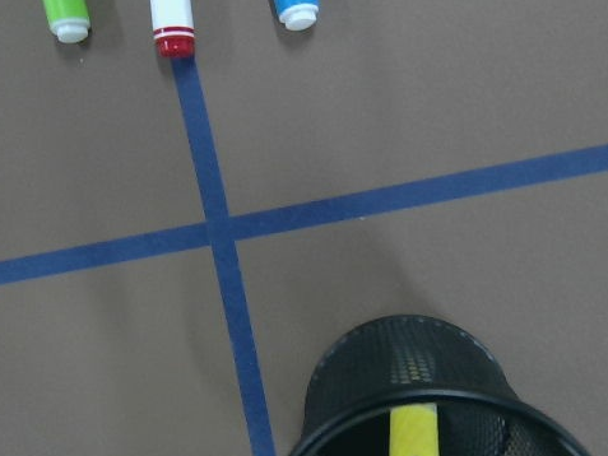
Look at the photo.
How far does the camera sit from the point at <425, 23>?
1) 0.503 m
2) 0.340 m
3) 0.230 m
3
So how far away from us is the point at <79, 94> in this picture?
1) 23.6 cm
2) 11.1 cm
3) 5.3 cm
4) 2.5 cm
1
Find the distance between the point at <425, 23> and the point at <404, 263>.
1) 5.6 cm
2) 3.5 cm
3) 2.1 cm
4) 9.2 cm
4
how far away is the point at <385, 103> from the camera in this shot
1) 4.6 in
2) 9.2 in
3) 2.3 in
2
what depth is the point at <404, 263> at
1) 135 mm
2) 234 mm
2
